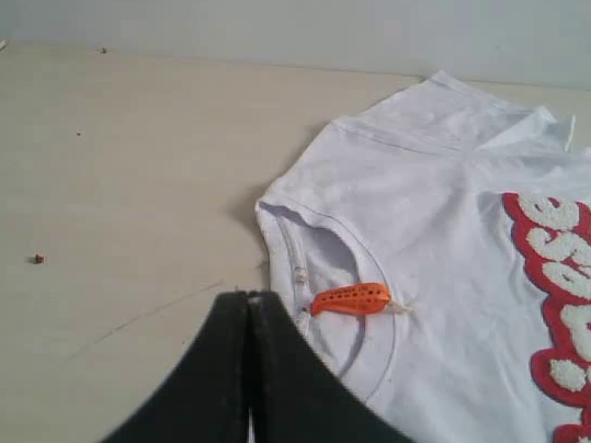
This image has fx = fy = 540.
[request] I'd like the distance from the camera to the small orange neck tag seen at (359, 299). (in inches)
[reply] 13.2 in
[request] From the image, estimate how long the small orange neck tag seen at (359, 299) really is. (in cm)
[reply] 4.6 cm
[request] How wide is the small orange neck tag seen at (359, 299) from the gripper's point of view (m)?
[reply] 0.017 m
